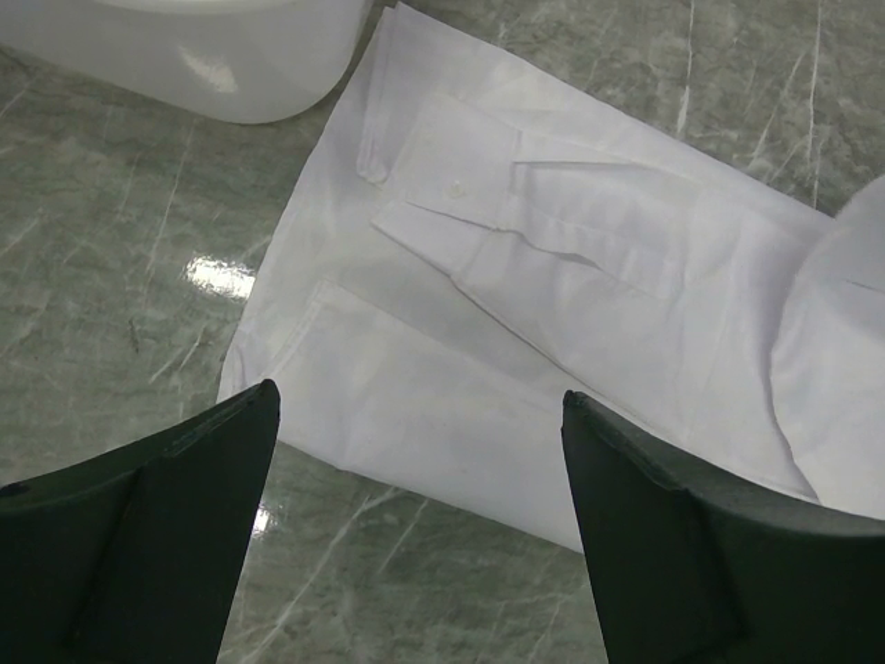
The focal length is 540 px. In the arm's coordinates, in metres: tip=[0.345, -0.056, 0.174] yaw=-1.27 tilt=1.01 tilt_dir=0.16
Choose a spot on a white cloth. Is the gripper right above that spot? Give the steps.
White cloth: pixel (492, 242)
Where the gripper would land: (372, 397)
Gap right in the picture ~ 0.066 m
Gap up in the picture ~ 0.089 m
Picture right, in the arm's axes = (cos(yaw), sin(yaw)) = (cos(-1.27), sin(-1.27)) = (0.296, -0.955)
Picture up, in the arm's axes = (-sin(yaw), cos(yaw)) = (0.955, 0.296)
Move = gap right * picture right + gap up * picture up = 0.066 * (0.296, -0.955) + 0.089 * (0.955, 0.296) = (0.105, -0.037) m
Goal = tip + move = (0.345, -0.056) + (0.105, -0.037) = (0.450, -0.093) m
Length of the move = sqrt(0.105**2 + (-0.037)**2) = 0.111 m
Lined up (within 0.02 m)? 0.111 >= 0.02, so no
